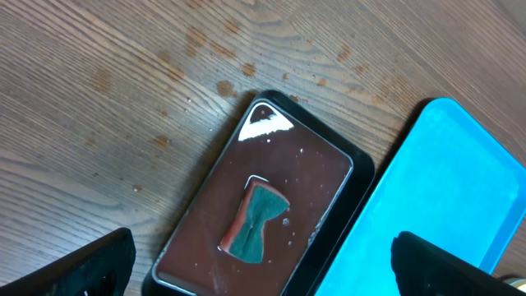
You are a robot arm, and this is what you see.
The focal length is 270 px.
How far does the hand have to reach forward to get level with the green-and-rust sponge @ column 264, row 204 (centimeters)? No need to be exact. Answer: 19 centimeters.
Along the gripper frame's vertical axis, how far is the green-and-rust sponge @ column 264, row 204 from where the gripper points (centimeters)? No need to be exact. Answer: Down 13 centimeters.
